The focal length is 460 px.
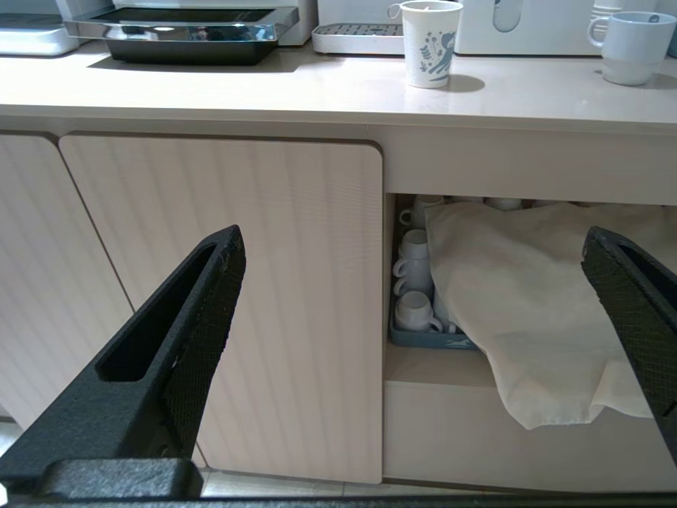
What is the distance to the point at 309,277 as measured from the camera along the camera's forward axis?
0.666 meters

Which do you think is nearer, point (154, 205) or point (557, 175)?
point (557, 175)

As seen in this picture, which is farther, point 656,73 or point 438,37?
point 656,73

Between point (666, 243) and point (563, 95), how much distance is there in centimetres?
41.2

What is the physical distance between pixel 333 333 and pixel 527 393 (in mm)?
359

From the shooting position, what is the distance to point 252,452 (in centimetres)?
102.0

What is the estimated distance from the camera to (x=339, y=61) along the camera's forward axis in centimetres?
67.5

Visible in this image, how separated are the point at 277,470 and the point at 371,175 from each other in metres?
0.794

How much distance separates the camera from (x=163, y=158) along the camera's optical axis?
1.914 ft

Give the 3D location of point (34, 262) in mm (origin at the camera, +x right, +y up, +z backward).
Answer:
(-466, -13, -745)

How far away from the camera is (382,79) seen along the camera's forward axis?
60.3 cm

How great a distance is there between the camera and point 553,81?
22.80 inches

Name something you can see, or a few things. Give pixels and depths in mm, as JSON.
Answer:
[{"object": "white cloth", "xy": [560, 296], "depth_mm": 758}, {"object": "cabinet door", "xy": [302, 301], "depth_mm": 700}]

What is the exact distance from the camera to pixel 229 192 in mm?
598

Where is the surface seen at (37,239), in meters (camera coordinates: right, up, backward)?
(-0.440, 0.022, -0.711)

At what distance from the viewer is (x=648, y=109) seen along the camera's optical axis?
0.491 m

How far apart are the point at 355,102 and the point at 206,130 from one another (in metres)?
0.178

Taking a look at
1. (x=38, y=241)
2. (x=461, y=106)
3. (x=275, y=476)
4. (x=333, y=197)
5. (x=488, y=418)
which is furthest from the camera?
(x=275, y=476)
